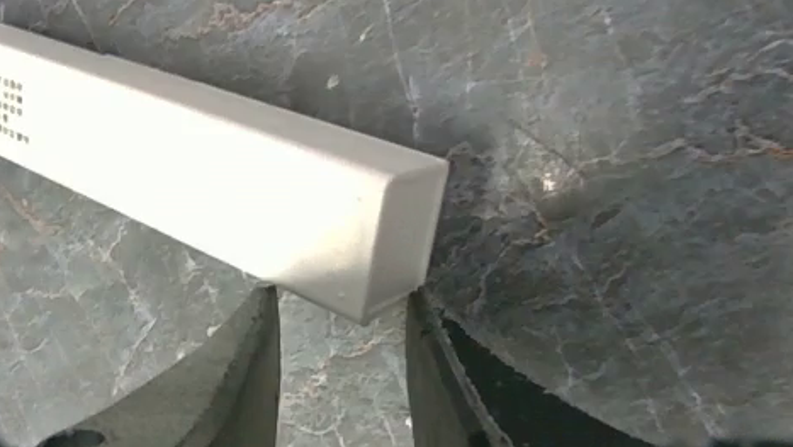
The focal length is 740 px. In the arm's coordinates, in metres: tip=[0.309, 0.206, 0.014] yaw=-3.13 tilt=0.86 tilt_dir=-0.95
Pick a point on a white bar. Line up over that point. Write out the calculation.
White bar: at (281, 191)
Going straight down, the gripper lands at: (375, 286)
Error right in the picture ≈ -0.004 m
Error up in the picture ≈ 0.025 m
Picture right, in the arm's axes = (cos(yaw), sin(yaw)) = (cos(-3.13), sin(-3.13)) = (-1.000, -0.012)
Picture up, in the arm's axes = (-sin(yaw), cos(yaw)) = (0.012, -1.000)
Move = error right · picture right + error up · picture up = -0.004 · (-1.000, -0.012) + 0.025 · (0.012, -1.000) = (0.004, -0.025) m
Goal = tip + move = (0.309, 0.206) + (0.004, -0.025) = (0.313, 0.181) m
Distance to move = √(0.004² + (-0.025)²) = 0.025 m
Already lined up (within 0.02 m)? 0.025 ≥ 0.02, so no
